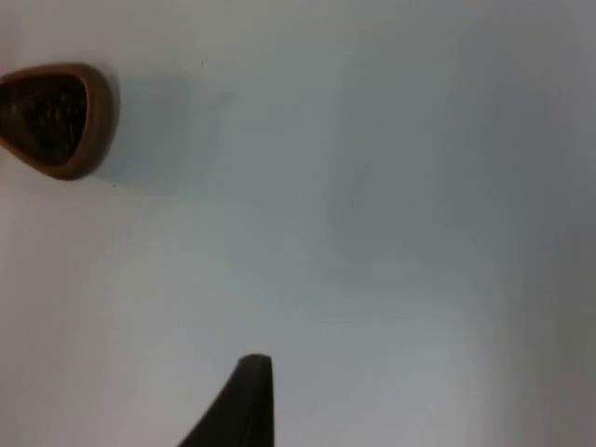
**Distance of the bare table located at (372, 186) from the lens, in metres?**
~0.339 m

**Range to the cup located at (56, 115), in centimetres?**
~38.7 cm

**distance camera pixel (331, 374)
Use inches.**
~13.5 in

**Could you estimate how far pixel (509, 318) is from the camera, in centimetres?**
~31.7 cm

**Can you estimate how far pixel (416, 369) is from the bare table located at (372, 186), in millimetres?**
~110 mm

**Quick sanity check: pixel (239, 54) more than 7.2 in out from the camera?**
Yes

